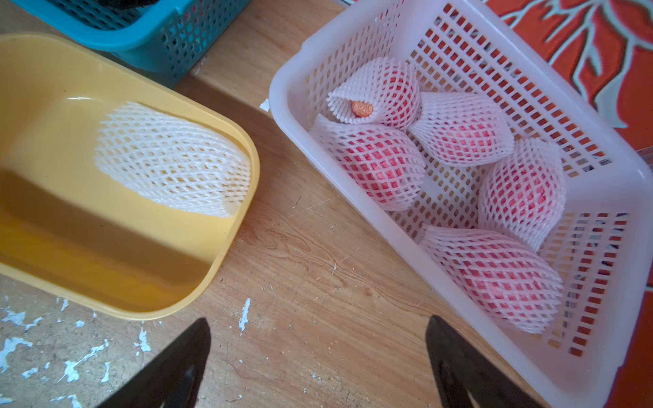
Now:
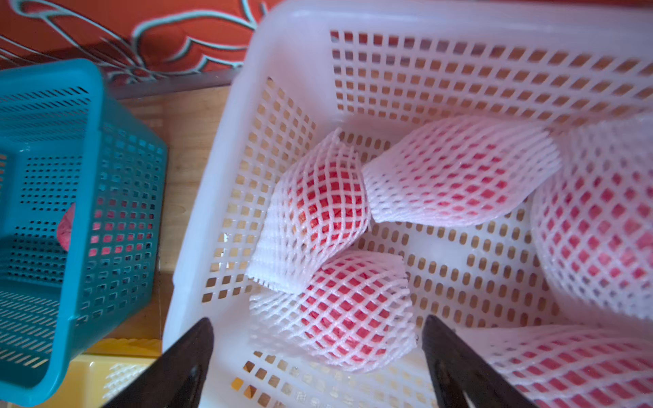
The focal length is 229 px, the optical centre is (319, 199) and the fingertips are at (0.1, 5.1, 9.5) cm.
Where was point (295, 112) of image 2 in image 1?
[392, 33]
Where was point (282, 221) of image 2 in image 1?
[371, 80]
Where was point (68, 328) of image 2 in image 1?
[170, 14]
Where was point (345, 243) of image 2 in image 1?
[398, 120]
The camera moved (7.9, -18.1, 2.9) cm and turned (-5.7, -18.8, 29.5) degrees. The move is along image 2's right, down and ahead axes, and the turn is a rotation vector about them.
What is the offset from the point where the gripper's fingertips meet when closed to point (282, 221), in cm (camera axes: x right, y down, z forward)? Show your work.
Same point in image 1: (371, 80)
Lens distortion: small
With the camera's turn undone = (371, 80) rotated by (5.7, 18.8, -29.5) degrees = (375, 5)
Disparity in y = 5 - 221 = -216 px
Pixels from centre = 5 - 199 = -194 px
Depth = (focal length * move down - pixels from centre * move ahead) / disparity = (229 * (-18.1) - (-194) * 2.9) / (-216) = (-4144.9 - (-562.6)) / (-216) = -3582.3 / (-216) = 16.6 cm
Right of the camera = (x - centre x) * depth / focal length = (282 - 319) * 16.6 / 229 = -2.7 cm
Down from the camera = (y - centre y) * depth / focal length = (221 - 199) * 16.6 / 229 = 1.6 cm
Offset = (right, down, depth) - fingertips = (-2.7, 1.6, 16.6) - (0.1, 5.1, 9.5) = (-2.8, -3.5, 7.1) cm
Would the fingertips close on that exact spot? no
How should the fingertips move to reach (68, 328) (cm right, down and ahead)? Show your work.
Same point in image 1: (170, 14)
Lens distortion: small, but non-square pixels can throw off triangulation
Estimated depth ≈ 17.4 cm
Right of the camera ≈ -19.1 cm
Down from the camera ≈ 9.2 cm
Offset = (right, down, depth) - fingertips = (-19.1, 9.2, 17.4) - (0.1, 5.1, 9.5) = (-19.2, 4.1, 7.9) cm
Would the fingertips close on that exact spot? no
